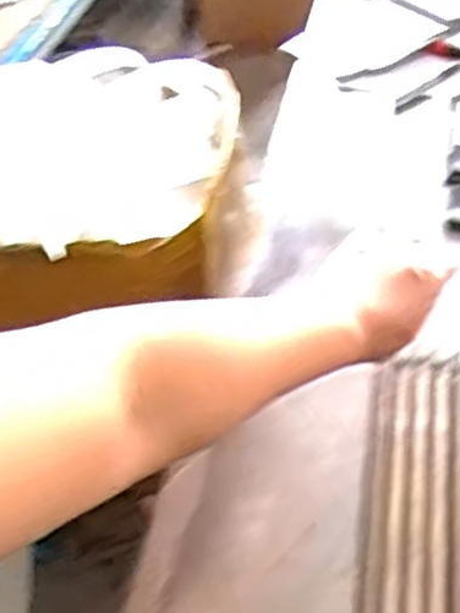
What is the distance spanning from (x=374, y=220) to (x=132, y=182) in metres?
0.532

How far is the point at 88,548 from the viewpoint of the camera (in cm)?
136.3

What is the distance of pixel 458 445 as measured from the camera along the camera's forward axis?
604 mm

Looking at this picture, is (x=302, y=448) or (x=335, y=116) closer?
(x=302, y=448)

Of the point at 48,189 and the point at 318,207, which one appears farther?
the point at 48,189

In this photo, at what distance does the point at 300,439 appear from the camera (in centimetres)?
62.8

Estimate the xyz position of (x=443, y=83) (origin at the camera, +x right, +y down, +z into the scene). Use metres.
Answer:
(0.255, -0.265, 0.950)

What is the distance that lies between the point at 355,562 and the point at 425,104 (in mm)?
568

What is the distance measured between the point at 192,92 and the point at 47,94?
238mm

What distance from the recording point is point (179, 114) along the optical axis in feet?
4.494

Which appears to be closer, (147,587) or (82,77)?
(147,587)

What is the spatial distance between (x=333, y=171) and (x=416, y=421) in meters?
0.318

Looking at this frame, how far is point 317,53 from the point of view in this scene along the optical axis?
1.003 m

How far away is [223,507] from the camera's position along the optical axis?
593mm

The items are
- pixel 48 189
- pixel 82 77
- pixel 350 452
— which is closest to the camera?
pixel 350 452

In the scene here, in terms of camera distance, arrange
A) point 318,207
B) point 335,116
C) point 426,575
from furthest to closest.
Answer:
point 335,116, point 318,207, point 426,575

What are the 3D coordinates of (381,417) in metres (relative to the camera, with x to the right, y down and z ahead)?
(0.115, 0.084, 0.628)

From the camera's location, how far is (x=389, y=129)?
2.945 ft

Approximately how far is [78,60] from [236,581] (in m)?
1.012

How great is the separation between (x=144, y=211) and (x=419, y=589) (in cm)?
74.3

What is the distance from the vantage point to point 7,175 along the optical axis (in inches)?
47.73

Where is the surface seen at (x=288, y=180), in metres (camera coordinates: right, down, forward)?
(0.059, -0.128, 0.826)

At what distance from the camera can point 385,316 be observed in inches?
20.43
